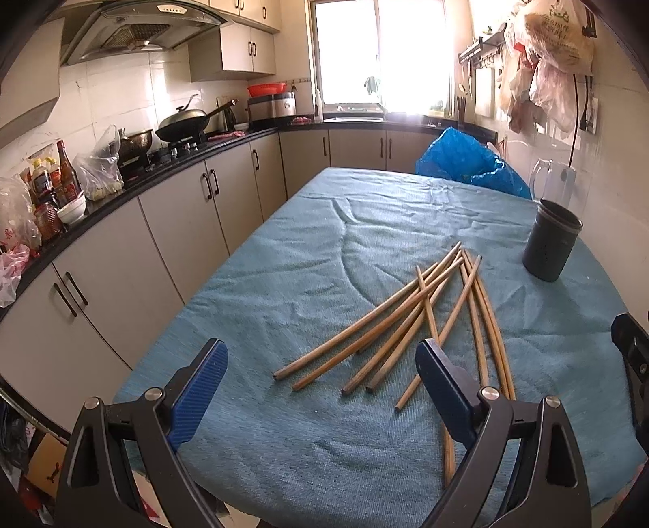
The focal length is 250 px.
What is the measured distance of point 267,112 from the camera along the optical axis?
1389mm

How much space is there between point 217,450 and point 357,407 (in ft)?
0.367

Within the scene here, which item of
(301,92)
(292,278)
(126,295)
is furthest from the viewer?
(301,92)

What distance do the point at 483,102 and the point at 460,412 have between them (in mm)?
1886

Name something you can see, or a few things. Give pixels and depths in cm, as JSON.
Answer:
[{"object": "blue cloth", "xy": [284, 284], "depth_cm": 28.4}]

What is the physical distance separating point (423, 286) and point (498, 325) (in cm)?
9.8

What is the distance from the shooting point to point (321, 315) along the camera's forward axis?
245mm

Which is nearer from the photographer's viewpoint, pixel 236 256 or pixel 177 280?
pixel 236 256

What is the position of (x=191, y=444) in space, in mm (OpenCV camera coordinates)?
(-100, 132, 137)

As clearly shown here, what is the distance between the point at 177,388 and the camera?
0.071 m

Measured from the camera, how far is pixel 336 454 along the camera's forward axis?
0.449 ft

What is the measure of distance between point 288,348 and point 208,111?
77.26 inches

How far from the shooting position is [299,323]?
0.782 feet

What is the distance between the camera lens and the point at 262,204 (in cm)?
151.9

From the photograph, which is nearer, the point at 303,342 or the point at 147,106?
the point at 303,342

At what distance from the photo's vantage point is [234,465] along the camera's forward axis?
5.05 inches

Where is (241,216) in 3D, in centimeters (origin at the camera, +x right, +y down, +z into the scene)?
(-45.3, -31.1, 132.9)

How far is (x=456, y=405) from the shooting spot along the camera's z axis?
6.6cm
